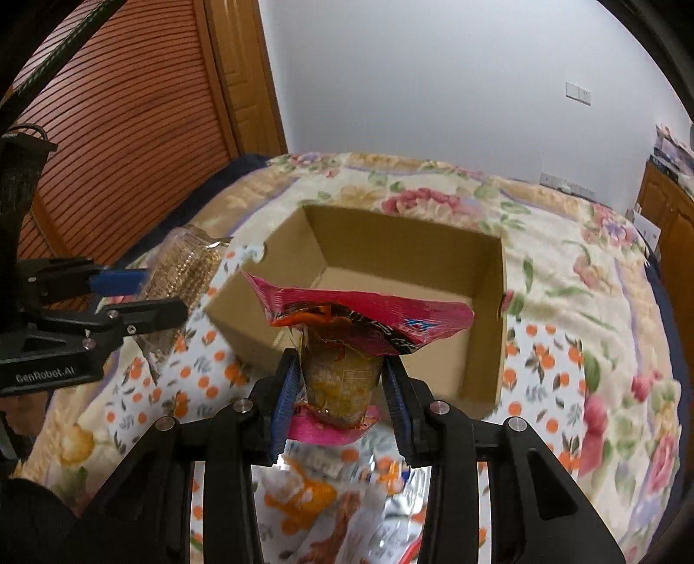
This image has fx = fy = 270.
| point 269,90 depth value (m) | 1.47 |
| camera depth of point 497,347 (m) | 0.21 |
| estimated depth of point 478,144 (m) | 1.26 |
| lens-to-point 416,135 distance (m) | 1.41 |
| point 536,145/point 318,217 farther from lens | point 536,145 |
